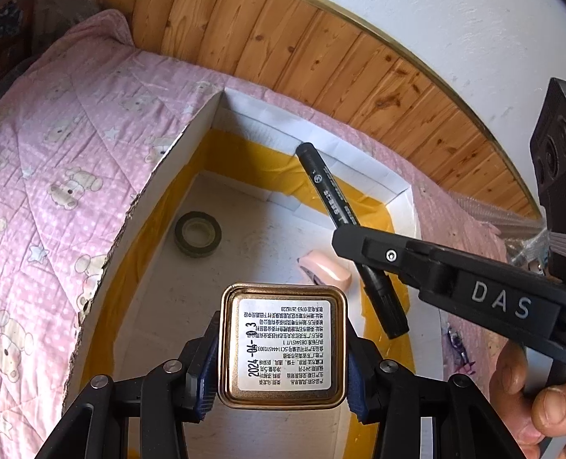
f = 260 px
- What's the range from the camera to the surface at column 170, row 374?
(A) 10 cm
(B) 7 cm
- (B) 7 cm
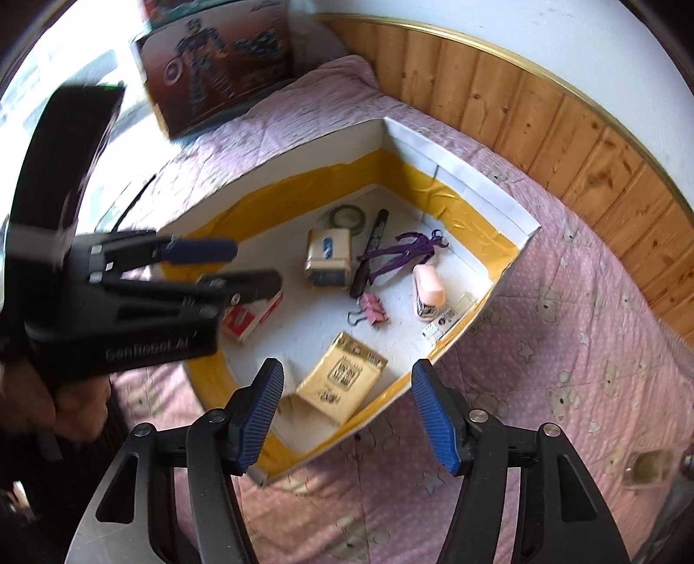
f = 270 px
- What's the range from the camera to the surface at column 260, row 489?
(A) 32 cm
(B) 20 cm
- (B) 20 cm
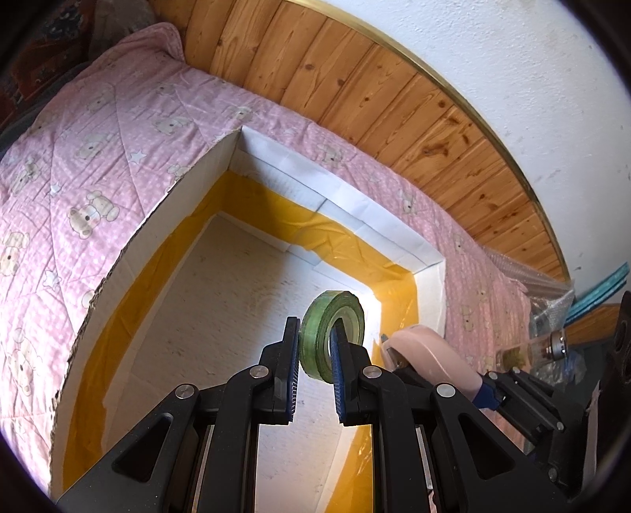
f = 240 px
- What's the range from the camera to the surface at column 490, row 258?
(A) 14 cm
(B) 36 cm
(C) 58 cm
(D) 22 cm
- (C) 58 cm
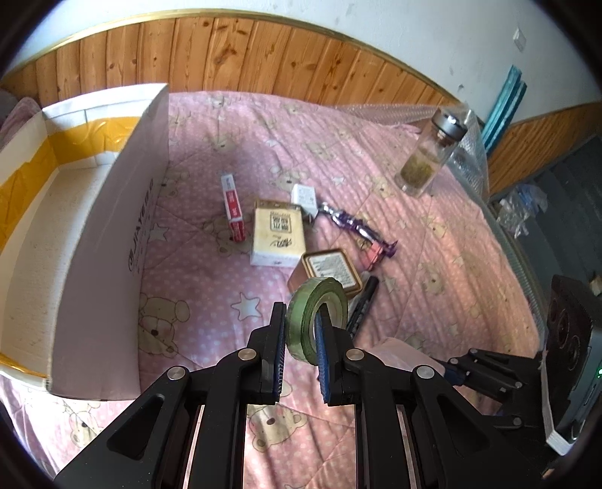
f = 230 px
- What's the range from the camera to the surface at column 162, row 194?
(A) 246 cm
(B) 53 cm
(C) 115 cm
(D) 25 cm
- (D) 25 cm
